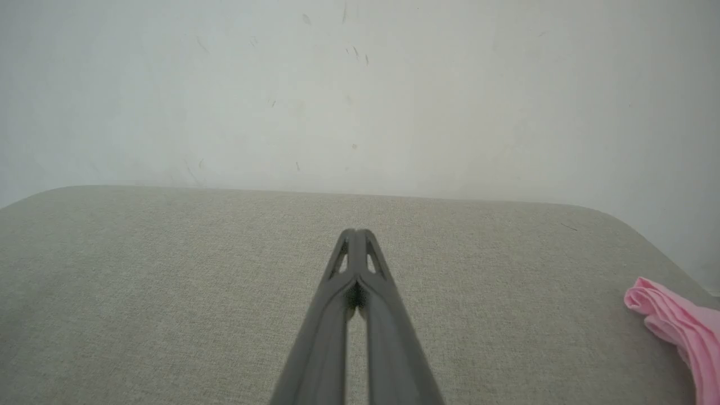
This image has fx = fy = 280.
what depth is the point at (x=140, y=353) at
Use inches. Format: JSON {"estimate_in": 8.4}
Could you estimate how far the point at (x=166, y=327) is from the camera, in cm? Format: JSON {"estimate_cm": 23.1}
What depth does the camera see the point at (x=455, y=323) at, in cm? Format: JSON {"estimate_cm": 23.6}
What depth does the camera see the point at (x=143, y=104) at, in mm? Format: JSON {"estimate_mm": 576}
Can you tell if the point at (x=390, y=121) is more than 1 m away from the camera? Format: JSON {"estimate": false}
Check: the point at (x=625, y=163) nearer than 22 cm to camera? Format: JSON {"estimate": false}
